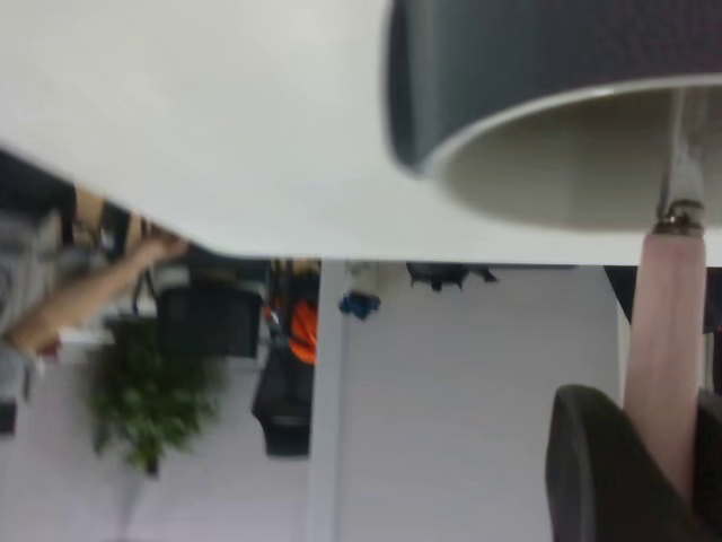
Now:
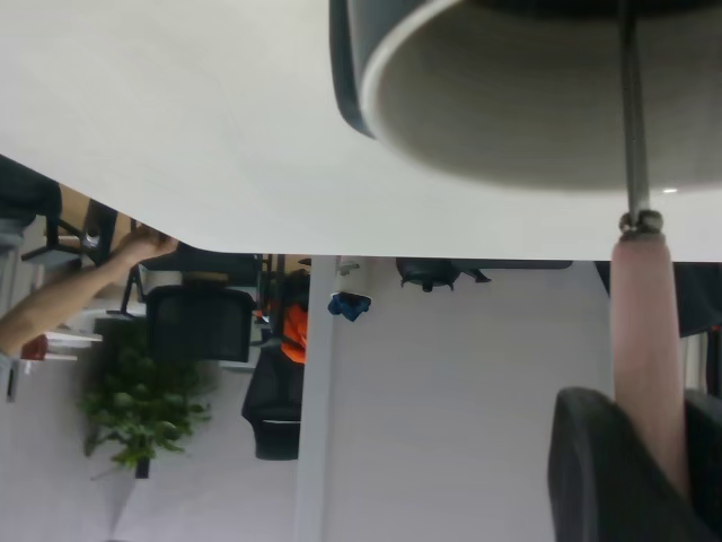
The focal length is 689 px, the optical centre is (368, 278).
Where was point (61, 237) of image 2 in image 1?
[76, 237]
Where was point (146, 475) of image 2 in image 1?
[155, 474]
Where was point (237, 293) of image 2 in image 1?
[246, 292]
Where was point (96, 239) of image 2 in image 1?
[111, 241]
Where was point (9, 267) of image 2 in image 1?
[24, 266]
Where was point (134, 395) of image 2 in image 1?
[144, 394]
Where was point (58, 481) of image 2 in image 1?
[68, 479]
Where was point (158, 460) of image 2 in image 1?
[167, 458]
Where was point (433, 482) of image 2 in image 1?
[443, 479]
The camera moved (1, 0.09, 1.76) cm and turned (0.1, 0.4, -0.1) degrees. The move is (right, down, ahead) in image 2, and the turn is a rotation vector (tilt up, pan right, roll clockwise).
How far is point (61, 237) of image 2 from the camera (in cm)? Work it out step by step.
Match in image 1: (76, 237)
Lens distortion: small
Corrected for the turn = (76, 237) rotated by (-0.1, -0.4, 0.1) degrees = (70, 238)
Shift in x = 70 − 61 = 9 px, too small to triangulate
Depth ≈ 149.3 cm
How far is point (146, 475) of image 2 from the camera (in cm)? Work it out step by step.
Match in image 1: (155, 474)
Lens distortion: small
Corrected for the turn = (155, 474) rotated by (-0.1, -0.4, 0.1) degrees = (149, 475)
Shift in x = 149 − 146 = 3 px, too small to triangulate
Depth ≈ 382.9 cm
